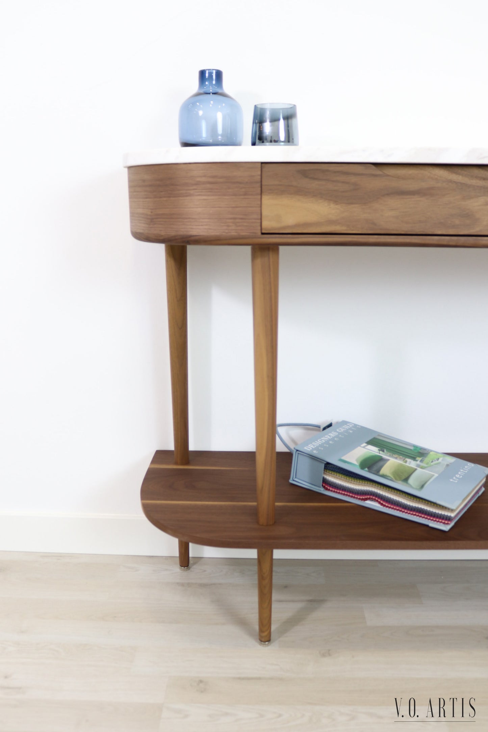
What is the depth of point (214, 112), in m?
0.933
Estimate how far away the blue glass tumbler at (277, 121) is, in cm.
92.4
